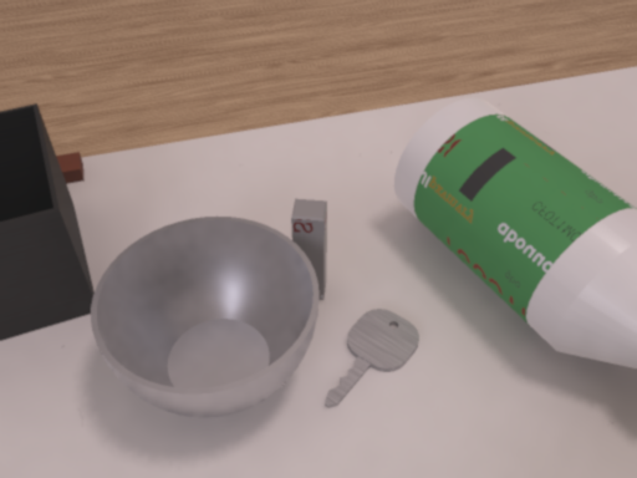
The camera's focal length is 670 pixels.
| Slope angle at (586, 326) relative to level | 79° |
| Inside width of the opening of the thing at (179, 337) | 8 cm |
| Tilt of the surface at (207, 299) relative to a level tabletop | 52° |
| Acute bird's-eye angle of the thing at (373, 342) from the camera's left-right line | 52° |
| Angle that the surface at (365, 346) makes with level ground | 0° |
